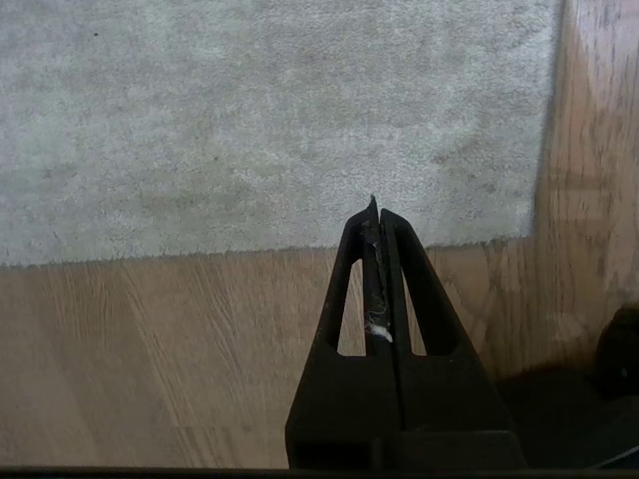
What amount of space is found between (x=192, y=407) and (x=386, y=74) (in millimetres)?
524

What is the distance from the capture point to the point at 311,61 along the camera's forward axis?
0.41 meters

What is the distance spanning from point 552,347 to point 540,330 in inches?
1.34

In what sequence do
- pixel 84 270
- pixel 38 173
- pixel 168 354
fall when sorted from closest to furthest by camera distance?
pixel 38 173
pixel 84 270
pixel 168 354

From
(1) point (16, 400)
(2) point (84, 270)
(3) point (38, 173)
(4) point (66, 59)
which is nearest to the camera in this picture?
(4) point (66, 59)

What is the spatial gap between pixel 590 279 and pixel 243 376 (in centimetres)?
46.3

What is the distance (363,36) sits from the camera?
15.82 inches

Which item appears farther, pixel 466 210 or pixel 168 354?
pixel 168 354

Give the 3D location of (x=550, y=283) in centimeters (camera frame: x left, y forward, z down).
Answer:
(-27.9, 50.0, 5.3)

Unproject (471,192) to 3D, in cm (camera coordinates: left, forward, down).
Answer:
(-16.1, 44.5, -4.9)

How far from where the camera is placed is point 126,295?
55.6 cm

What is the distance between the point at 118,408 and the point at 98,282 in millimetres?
224

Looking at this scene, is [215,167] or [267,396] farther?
[267,396]

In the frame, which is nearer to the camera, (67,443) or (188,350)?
(188,350)

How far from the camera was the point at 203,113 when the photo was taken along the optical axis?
0.44m

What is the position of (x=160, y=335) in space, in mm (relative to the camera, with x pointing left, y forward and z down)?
(212, 579, 129)

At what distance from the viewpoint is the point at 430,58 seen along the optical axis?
404 millimetres

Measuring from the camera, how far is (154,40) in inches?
16.47

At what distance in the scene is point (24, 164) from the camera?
0.49 meters

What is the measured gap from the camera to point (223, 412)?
24.72 inches

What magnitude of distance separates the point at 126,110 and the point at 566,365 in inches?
24.05

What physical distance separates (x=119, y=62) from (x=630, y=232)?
1.880 feet

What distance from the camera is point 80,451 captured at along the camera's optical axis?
0.70 metres
